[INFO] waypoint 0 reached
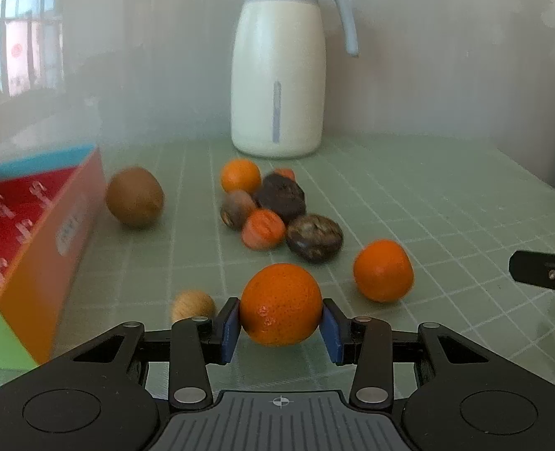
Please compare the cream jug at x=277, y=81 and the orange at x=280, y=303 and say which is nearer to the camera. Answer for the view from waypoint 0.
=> The orange.
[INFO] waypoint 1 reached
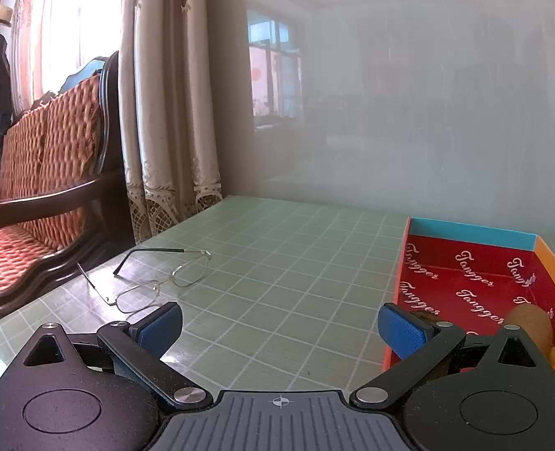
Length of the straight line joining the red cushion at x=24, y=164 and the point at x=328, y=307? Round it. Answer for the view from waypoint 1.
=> Around 139 centimetres.
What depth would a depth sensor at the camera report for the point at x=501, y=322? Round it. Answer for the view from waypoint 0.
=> Around 16 centimetres.
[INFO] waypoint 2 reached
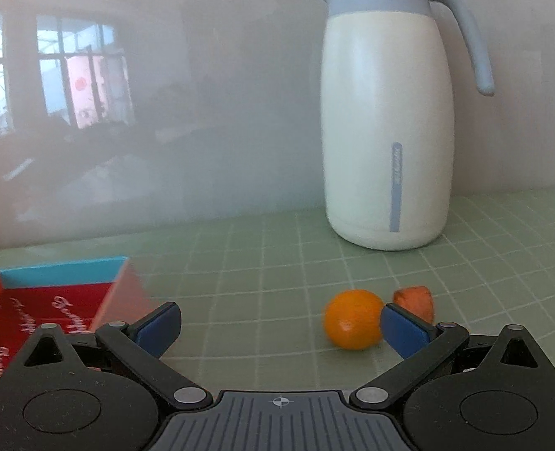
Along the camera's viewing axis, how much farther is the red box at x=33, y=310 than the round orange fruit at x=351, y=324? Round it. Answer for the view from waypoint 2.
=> Around 5 centimetres.
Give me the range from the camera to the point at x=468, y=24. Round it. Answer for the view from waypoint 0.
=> Around 45 centimetres.
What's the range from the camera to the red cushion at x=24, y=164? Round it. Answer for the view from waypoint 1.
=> Around 99 centimetres.
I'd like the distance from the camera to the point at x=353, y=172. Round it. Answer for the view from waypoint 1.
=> Around 54 centimetres.
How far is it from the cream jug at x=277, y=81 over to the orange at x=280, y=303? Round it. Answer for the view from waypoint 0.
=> Around 30 centimetres.
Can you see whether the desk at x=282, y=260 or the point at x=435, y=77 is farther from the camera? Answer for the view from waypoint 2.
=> The desk at x=282, y=260.
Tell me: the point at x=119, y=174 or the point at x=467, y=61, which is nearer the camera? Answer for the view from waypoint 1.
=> The point at x=467, y=61.
